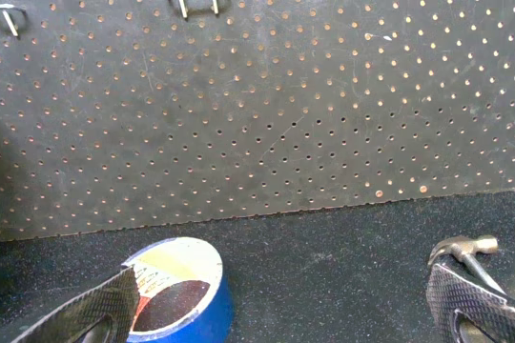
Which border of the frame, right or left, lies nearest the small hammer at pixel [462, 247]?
right

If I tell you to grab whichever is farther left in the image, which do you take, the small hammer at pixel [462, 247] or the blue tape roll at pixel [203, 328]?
the blue tape roll

